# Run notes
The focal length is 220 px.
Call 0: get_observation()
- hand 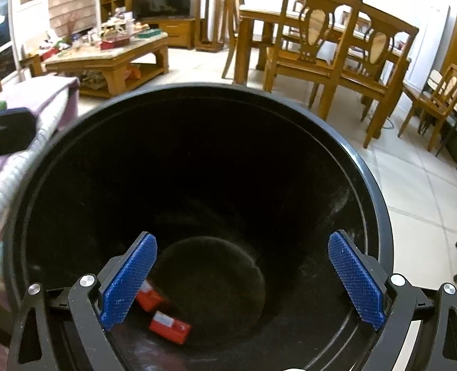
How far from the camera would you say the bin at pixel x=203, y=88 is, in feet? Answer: 0.6 ft
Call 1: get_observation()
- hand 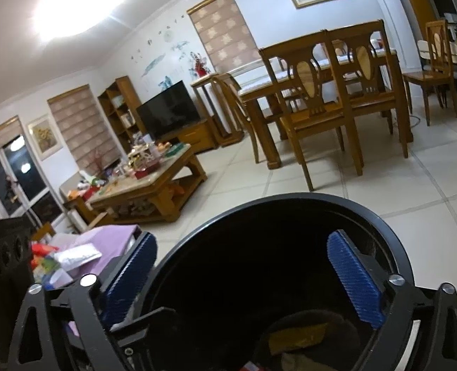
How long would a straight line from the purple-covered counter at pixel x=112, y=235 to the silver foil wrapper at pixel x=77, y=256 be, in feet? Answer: 0.3 ft
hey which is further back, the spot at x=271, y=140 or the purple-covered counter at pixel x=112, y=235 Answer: the spot at x=271, y=140
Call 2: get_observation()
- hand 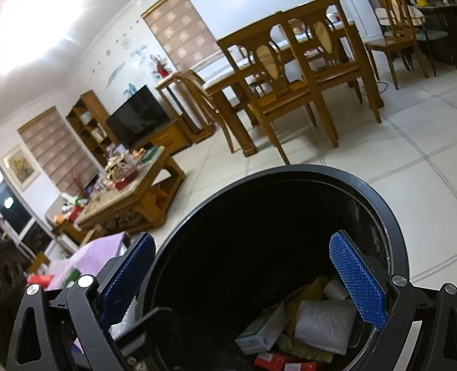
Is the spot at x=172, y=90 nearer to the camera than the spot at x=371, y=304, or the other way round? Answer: the spot at x=371, y=304
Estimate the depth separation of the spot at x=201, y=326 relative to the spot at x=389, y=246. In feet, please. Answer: 0.5 ft
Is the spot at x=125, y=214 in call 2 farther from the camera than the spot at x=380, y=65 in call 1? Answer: yes
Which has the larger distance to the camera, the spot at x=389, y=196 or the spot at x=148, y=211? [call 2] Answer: the spot at x=148, y=211
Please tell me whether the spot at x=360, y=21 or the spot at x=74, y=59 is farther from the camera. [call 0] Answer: the spot at x=360, y=21
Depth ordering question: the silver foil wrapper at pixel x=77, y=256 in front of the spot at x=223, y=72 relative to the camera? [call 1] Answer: yes
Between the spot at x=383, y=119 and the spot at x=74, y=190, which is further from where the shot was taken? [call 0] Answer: the spot at x=383, y=119
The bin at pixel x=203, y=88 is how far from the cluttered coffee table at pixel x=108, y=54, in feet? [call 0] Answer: 5.6 ft
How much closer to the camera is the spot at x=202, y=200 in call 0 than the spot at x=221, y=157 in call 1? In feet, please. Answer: 8.8 ft
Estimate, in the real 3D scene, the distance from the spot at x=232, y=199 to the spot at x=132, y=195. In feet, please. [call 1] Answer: 3.1 ft
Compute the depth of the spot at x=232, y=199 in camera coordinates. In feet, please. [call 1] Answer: 6.1 ft
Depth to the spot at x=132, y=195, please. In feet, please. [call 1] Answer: 6.3 ft
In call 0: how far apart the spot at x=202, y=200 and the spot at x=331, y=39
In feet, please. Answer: 4.6 ft
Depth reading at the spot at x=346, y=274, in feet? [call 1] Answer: 0.3 ft
